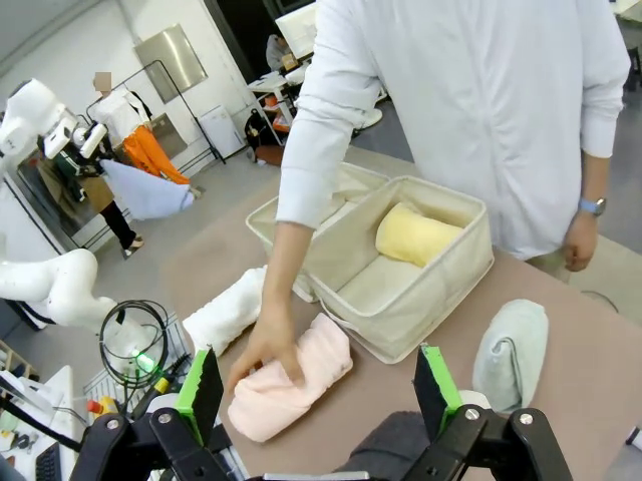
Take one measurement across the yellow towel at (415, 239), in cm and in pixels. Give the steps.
Real size: about 8.8 cm
Opposite edges: (406, 261), (425, 217)
Apparent size = sqrt((425 - 406)^2 + (261 - 217)^2) = 48 px
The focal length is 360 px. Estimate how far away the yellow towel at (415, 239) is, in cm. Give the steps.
Distance from the camera = focal length * real size / apparent size = 360 * 8.8 / 48 = 66.0 cm
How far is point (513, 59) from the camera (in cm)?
39.5
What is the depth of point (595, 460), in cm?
31.6
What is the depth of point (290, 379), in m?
0.526
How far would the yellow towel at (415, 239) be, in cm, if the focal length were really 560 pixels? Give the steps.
Distance from the camera = focal length * real size / apparent size = 560 * 8.8 / 48 = 102.7 cm
